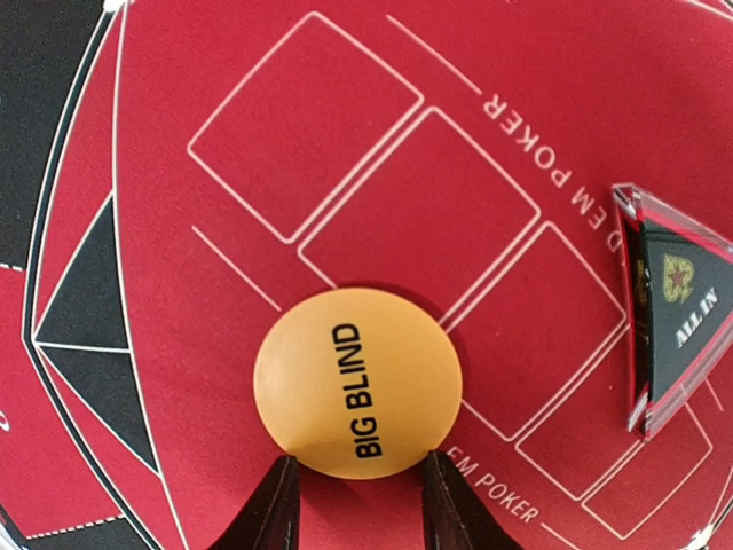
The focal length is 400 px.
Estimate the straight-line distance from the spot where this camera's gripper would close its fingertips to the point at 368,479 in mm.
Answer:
4

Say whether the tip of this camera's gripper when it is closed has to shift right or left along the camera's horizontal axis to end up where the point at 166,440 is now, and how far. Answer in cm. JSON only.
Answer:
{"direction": "left", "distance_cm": 5.5}

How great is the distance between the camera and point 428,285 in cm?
8.8

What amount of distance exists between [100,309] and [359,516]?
9.2 centimetres

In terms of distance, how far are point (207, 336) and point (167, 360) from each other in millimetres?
15

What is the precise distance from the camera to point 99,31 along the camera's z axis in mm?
83

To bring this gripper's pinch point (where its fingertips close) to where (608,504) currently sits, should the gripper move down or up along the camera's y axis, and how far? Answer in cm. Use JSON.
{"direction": "down", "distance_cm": 2.3}

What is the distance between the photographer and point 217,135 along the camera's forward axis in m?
0.086

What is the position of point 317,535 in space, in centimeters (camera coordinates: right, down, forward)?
(-1.2, 7.7, 9.8)

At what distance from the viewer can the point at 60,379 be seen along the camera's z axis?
9.6cm

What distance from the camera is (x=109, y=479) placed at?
3.95 inches

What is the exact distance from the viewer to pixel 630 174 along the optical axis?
0.268ft

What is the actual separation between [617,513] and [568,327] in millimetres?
75

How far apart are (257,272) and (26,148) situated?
87 mm

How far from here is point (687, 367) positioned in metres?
0.082

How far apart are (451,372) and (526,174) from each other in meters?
0.049

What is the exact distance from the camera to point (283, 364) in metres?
0.089

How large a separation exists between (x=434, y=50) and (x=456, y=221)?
4.0cm

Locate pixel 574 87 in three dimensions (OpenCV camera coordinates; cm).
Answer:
(5.3, -4.5, 8.0)

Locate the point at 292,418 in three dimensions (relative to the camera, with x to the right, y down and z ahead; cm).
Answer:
(-1.5, 3.5, 9.0)

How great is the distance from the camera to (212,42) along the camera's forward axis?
0.083 m

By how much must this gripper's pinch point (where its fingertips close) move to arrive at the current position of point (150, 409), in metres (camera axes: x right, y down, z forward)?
(-0.059, -0.014, 0.002)
